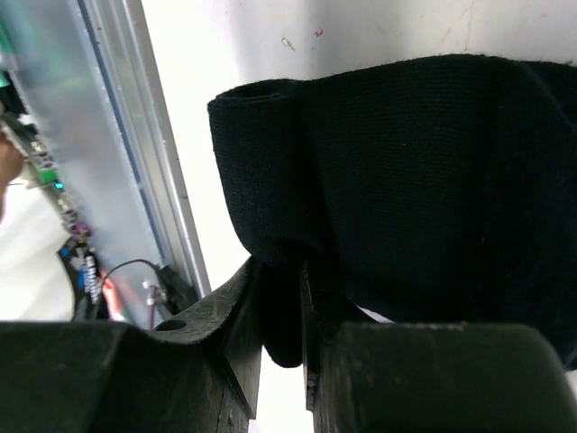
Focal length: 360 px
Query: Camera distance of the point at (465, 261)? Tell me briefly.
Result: Roughly 94 millimetres.
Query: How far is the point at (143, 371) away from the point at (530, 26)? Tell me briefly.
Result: Roughly 92 millimetres.
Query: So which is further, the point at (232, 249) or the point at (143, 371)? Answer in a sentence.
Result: The point at (232, 249) is the more distant one.
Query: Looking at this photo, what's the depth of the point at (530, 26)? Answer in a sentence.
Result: I'd say 71 millimetres.
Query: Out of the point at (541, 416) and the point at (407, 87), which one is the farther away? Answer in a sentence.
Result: I think the point at (407, 87).
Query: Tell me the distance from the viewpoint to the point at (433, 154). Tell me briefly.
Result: 87 millimetres.
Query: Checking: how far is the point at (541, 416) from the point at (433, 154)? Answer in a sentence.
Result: My estimate is 67 millimetres.
